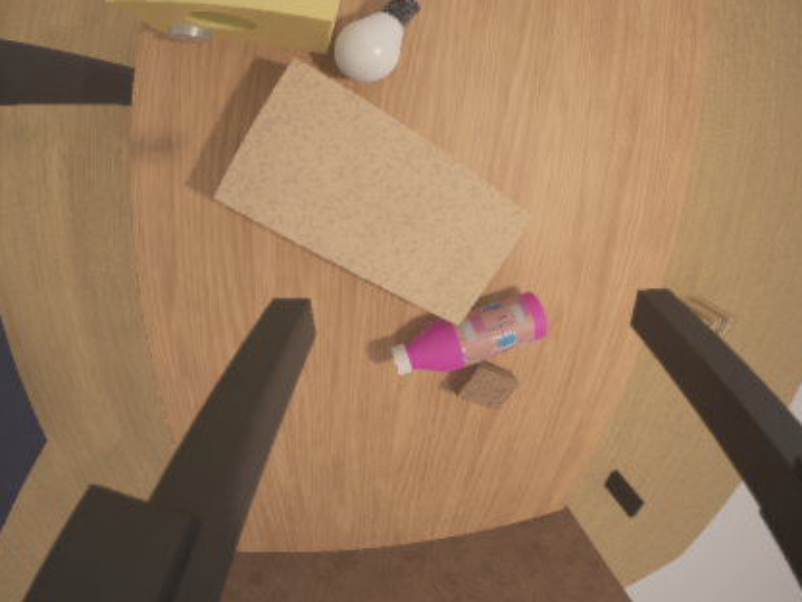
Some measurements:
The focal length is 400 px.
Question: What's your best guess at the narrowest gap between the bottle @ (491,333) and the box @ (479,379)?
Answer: 0.6 in

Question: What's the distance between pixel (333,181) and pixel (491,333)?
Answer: 8.2 in

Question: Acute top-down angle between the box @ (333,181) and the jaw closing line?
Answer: 35°

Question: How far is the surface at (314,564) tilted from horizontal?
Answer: 90°

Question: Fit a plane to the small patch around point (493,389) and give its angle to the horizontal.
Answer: 0°

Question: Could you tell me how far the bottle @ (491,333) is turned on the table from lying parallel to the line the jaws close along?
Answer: 10°

